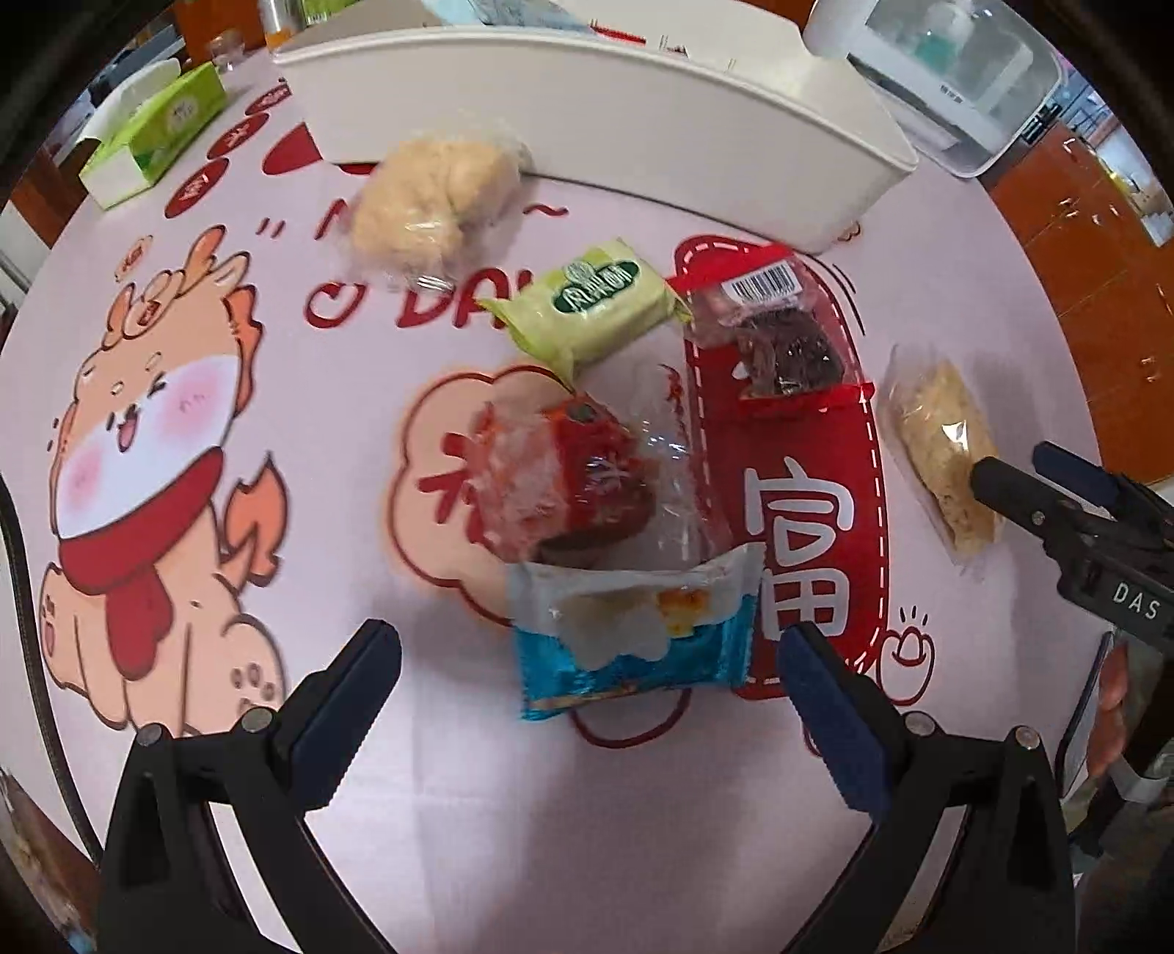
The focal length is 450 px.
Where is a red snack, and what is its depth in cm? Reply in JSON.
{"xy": [560, 478], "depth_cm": 12.2}
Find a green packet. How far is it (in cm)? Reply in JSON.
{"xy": [585, 310], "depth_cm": 15.3}
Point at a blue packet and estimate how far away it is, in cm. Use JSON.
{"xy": [593, 634], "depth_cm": 12.0}
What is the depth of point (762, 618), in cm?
15.3
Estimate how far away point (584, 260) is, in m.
0.16
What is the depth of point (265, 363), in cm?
15.0
